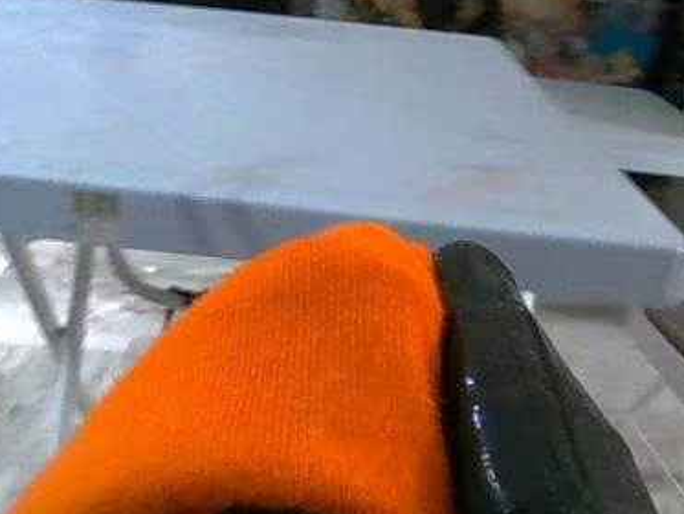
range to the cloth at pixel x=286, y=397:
6 cm
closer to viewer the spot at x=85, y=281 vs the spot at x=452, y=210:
the spot at x=452, y=210
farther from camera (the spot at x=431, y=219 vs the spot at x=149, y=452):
the spot at x=431, y=219
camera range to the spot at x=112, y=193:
42 cm
